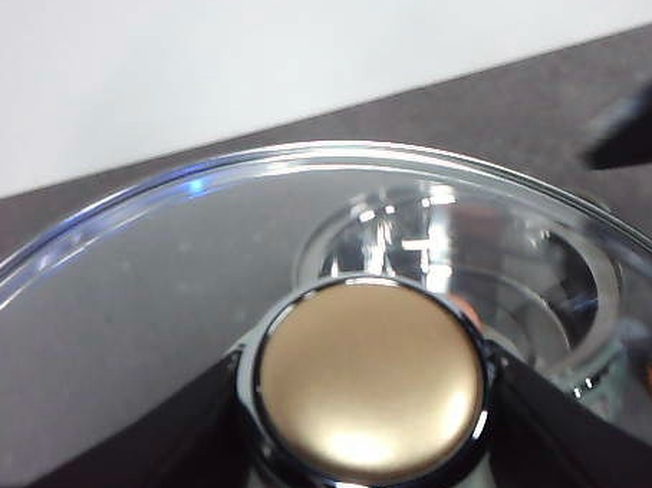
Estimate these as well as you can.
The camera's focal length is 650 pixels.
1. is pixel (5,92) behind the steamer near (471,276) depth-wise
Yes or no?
yes
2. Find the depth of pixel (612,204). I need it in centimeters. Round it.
That's 71 centimeters.
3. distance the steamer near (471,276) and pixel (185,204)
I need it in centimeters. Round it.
approx 9 centimeters
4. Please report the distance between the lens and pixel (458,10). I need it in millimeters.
Looks like 939 millimeters.
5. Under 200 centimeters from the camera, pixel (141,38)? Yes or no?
yes
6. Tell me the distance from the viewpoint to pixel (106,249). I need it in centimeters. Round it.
Around 19 centimeters.
